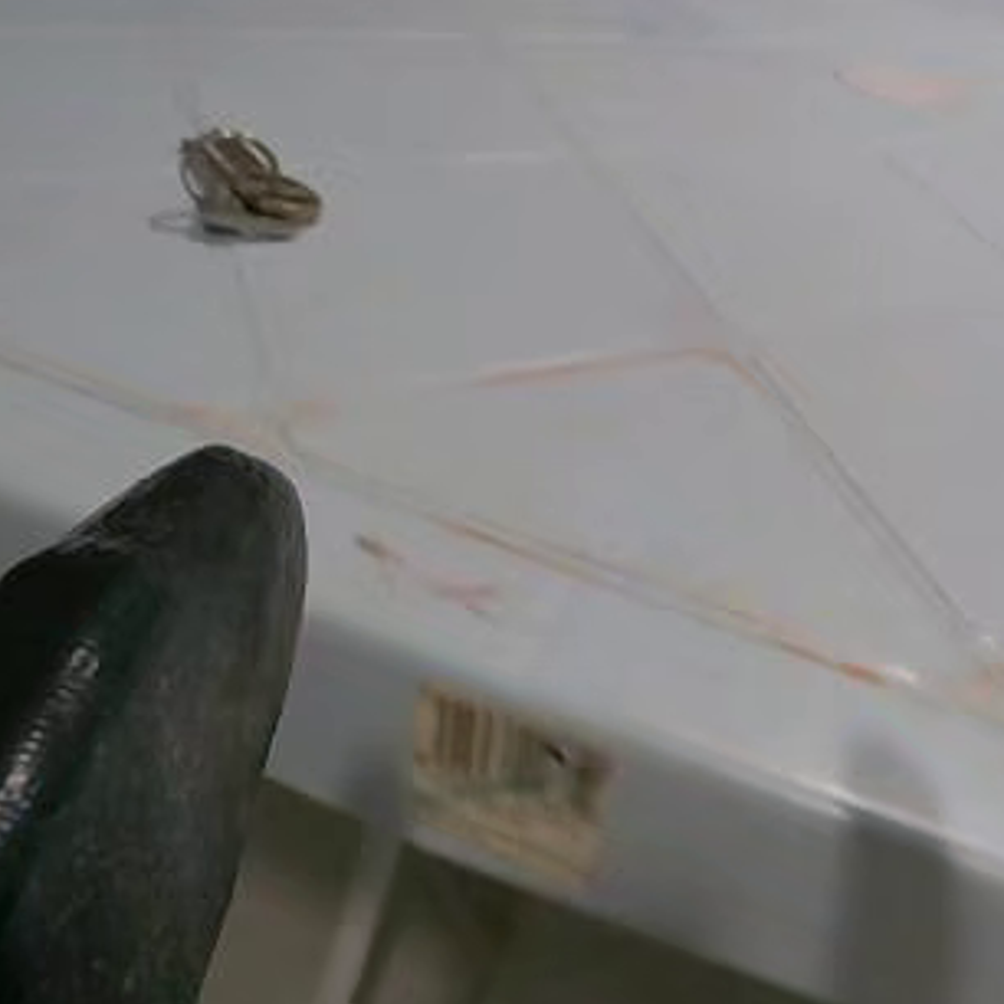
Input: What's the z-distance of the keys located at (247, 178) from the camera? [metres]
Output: Its depth is about 0.318 metres.
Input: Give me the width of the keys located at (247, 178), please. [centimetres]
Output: 2.9 centimetres or so.
